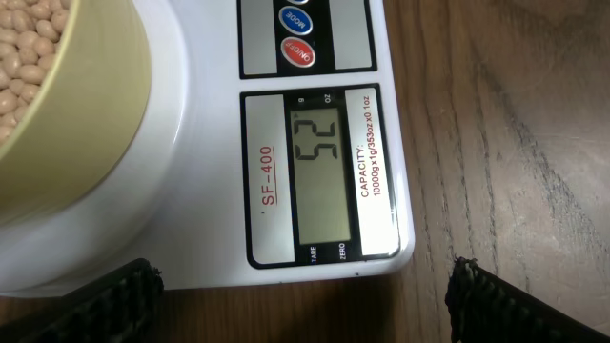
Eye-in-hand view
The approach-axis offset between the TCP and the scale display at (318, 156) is 39 mm.
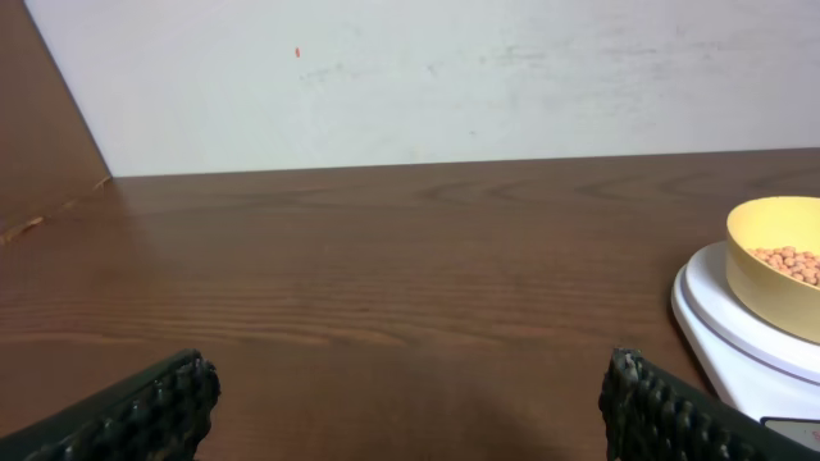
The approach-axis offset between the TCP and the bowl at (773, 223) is 201 mm.
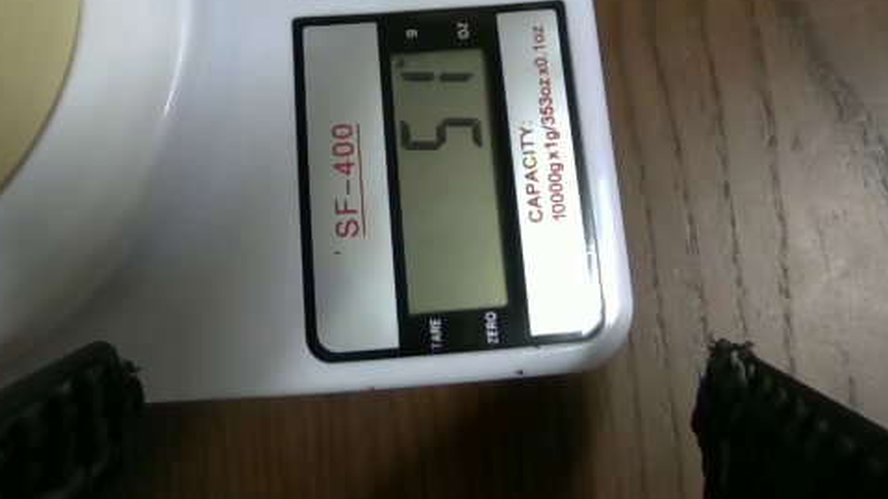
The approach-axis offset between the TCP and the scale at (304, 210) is 30 mm.
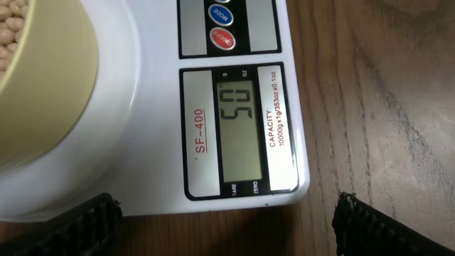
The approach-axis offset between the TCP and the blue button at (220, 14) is 74 mm.
